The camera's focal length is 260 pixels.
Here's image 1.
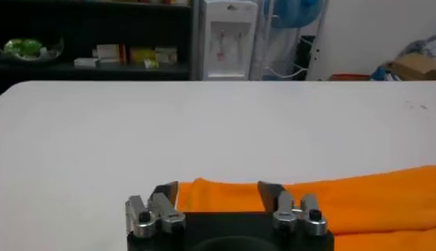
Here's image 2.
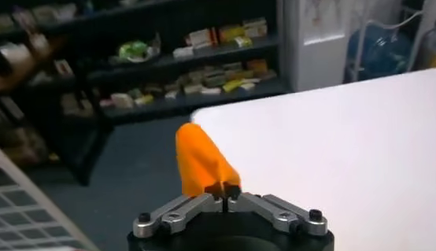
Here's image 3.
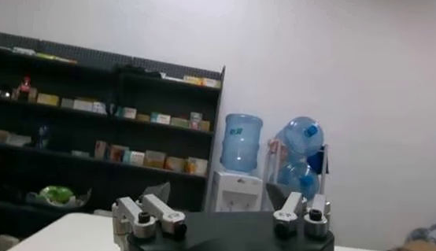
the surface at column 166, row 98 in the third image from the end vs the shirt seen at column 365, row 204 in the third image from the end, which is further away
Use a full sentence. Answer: Of the surface at column 166, row 98 in the third image from the end and the shirt seen at column 365, row 204 in the third image from the end, the camera is farther from the surface at column 166, row 98 in the third image from the end.
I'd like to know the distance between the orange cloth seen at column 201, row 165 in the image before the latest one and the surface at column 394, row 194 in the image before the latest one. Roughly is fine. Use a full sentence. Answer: From the orange cloth seen at column 201, row 165 in the image before the latest one to the surface at column 394, row 194 in the image before the latest one it is 335 mm.
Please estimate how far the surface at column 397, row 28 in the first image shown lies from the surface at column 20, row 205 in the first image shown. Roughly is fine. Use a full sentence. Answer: The real-world distance between the surface at column 397, row 28 in the first image shown and the surface at column 20, row 205 in the first image shown is approximately 2536 mm.
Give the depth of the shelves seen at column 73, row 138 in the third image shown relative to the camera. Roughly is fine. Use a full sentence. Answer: The range from the camera to the shelves seen at column 73, row 138 in the third image shown is 1913 mm.
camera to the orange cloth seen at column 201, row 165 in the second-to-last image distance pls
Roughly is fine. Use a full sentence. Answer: From where the picture was taken, the orange cloth seen at column 201, row 165 in the second-to-last image is about 259 mm away.
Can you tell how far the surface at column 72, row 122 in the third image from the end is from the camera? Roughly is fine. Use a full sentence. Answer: From the lens, the surface at column 72, row 122 in the third image from the end is about 407 mm away.
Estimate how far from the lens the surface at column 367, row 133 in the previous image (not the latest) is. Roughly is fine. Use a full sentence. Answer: Along the camera's viewing axis, the surface at column 367, row 133 in the previous image (not the latest) is 516 mm out.
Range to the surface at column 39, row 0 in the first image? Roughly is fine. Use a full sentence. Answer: The surface at column 39, row 0 in the first image has a depth from the camera of 1350 mm.
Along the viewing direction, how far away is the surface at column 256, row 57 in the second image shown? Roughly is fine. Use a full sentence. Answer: The camera sees the surface at column 256, row 57 in the second image shown at a depth of 1959 mm.
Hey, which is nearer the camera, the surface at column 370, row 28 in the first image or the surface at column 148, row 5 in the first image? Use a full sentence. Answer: Comparing the surface at column 370, row 28 in the first image with the surface at column 148, row 5 in the first image, the nearer to the camera is the surface at column 148, row 5 in the first image.
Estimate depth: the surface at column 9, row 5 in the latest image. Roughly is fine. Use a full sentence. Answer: Relative to the camera, the surface at column 9, row 5 in the latest image sits at a depth of 1945 mm.
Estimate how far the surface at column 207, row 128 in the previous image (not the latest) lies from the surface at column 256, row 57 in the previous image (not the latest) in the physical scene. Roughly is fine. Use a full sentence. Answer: As the crow flies, the surface at column 256, row 57 in the previous image (not the latest) to the surface at column 207, row 128 in the previous image (not the latest) is 1471 mm.
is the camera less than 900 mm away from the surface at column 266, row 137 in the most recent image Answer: No
